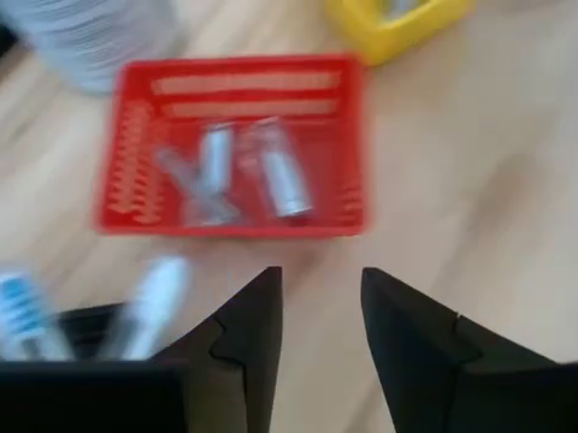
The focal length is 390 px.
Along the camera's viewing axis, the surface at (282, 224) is 26.1cm out.
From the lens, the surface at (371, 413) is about 23.0cm away.
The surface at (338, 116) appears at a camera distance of 27.2cm.
